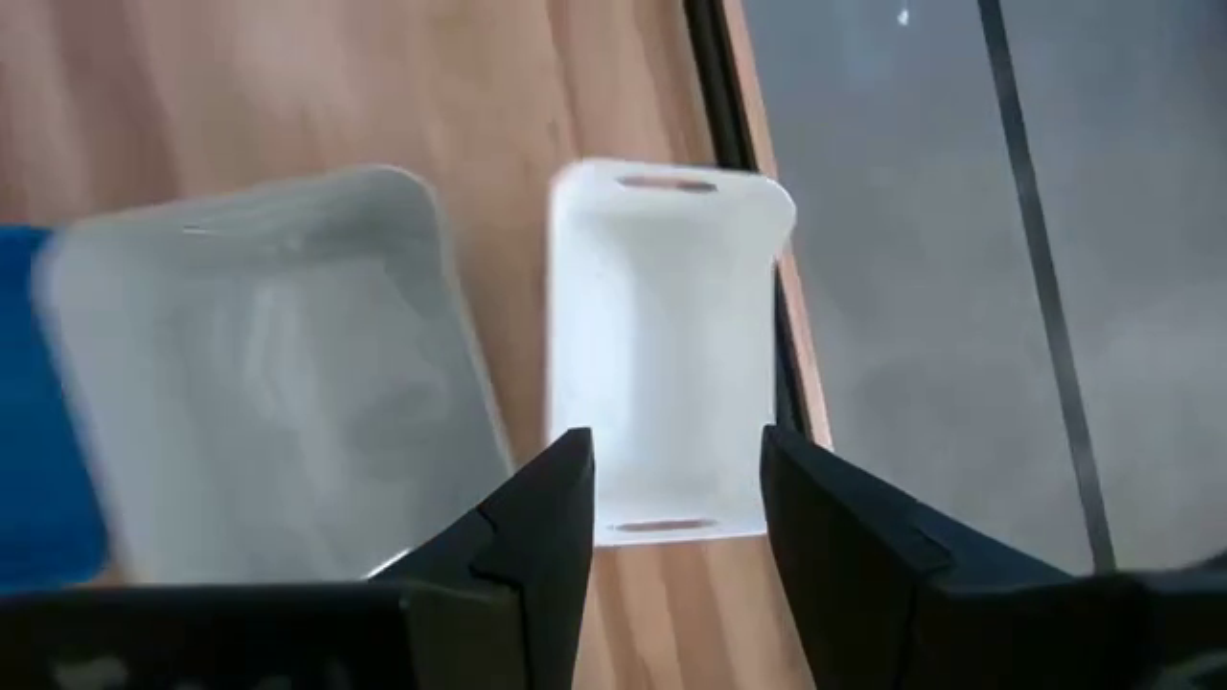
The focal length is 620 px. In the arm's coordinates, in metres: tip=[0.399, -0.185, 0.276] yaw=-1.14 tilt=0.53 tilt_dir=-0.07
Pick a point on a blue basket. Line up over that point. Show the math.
Blue basket: pixel (52, 533)
Where the gripper would land: (512, 423)
Error right in the image ≈ -0.227 m
Error up in the image ≈ -0.055 m
Image right, in the arm's axes = (cos(yaw), sin(yaw)) = (cos(-1.14), sin(-1.14)) = (0.418, -0.909)
Image up, in the arm's axes = (-sin(yaw), cos(yaw)) = (0.909, 0.418)
Move = error right × image right + error up × image up = -0.227 × (0.418, -0.909) + (-0.055) × (0.909, 0.418) = (-0.145, 0.183) m
Target = tip + move = (0.399, -0.185) + (-0.145, 0.183) = (0.254, -0.002) m
Distance to move = √((-0.145)² + 0.183²) = 0.233 m
Lined up already (within 0.02 m)? 0.233 ≥ 0.02, so no
